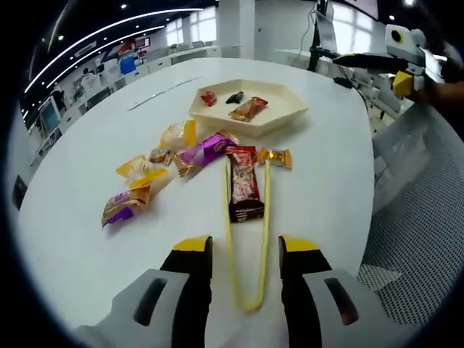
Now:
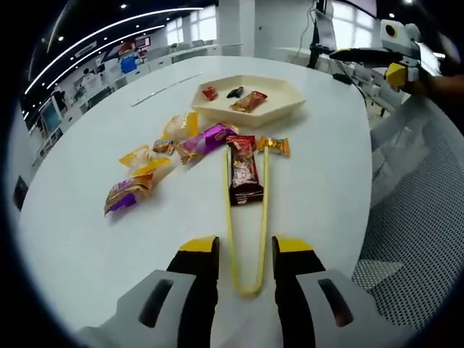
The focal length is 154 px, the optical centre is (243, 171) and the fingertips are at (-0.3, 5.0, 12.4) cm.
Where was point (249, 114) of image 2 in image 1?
[248, 124]
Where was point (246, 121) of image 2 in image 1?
[246, 130]
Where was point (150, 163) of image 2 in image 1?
[147, 174]
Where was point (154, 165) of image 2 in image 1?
[150, 177]
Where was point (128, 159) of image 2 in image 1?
[125, 170]
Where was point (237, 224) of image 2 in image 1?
[237, 241]
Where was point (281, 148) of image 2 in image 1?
[282, 160]
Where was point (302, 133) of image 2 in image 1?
[304, 142]
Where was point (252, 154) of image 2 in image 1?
[253, 167]
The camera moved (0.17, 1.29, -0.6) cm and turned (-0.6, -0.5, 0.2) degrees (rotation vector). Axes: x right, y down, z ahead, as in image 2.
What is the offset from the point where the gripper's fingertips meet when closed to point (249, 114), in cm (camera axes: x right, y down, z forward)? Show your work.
Same point in image 1: (248, 124)
Lens distortion: small
Without the rotation = (248, 124) rotated by (0.6, 0.5, -0.2) degrees = (249, 122)
Parallax in y = 122 - 114 = 8 px, too small to triangulate
Estimated depth ≈ 19.3 cm
Right of the camera ≈ 0.7 cm
Down from the camera ≈ -7.5 cm
From the fingertips = (right, down, depth) - fingertips = (0.7, -7.5, 19.3) - (-0.3, 5.0, 12.4) = (1.0, -12.5, 6.9) cm
Would the fingertips close on that exact spot? no
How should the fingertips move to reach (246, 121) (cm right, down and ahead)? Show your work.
Same point in image 1: (246, 130)
Lens distortion: small
Without the rotation = (246, 130) rotated by (0.6, 0.5, -0.2) degrees = (247, 128)
Parallax in y = 128 - 121 = 7 px, too small to triangulate
Estimated depth ≈ 21.1 cm
Right of the camera ≈ 0.5 cm
Down from the camera ≈ -7.2 cm
From the fingertips = (right, down, depth) - fingertips = (0.5, -7.2, 21.1) - (-0.3, 5.0, 12.4) = (0.8, -12.2, 8.7) cm
Would the fingertips close on that exact spot? no
